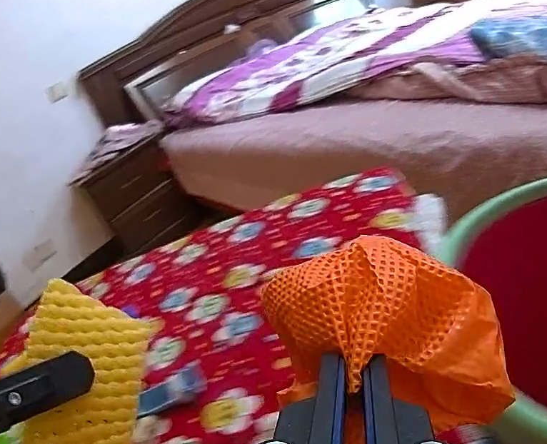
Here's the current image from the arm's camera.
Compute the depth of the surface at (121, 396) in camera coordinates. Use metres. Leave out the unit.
0.178
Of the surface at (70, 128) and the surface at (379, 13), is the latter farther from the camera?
Yes
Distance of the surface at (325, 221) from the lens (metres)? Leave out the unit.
0.421
